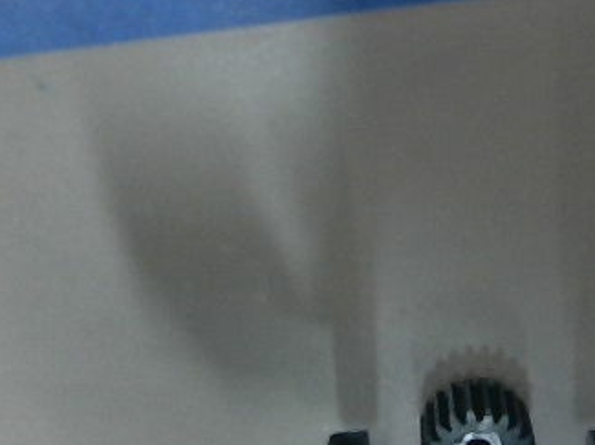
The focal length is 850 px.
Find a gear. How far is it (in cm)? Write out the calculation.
Position in the image: (476, 429)
Edge pixels: (421, 440), (533, 440)
Apparent span = 533 - 421 = 112 px
Actual span: about 2.1 cm
Distance from the camera = focal length * actual span / apparent span = 850 * 2.1 / 112 = 15.9 cm
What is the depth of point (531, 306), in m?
0.157
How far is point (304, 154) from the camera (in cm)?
14.6
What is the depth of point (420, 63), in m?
0.140
